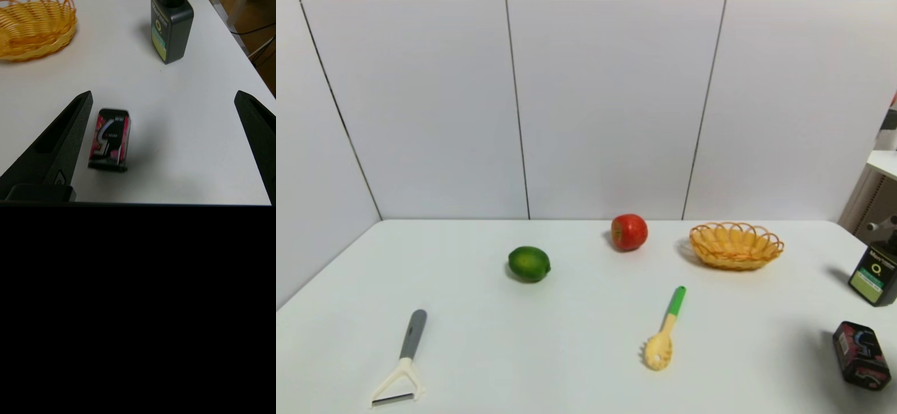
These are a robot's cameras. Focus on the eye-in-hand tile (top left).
how wide the box @ (110, 139) is in centimetres?
around 4.2 cm
Compare the depth of the basket @ (17, 30) and the box @ (110, 139); which is closer to the camera?
the box
Please determine how far apart the basket @ (17, 30) and the bottle @ (170, 32) are. In centimetres, please.
around 27.8 cm
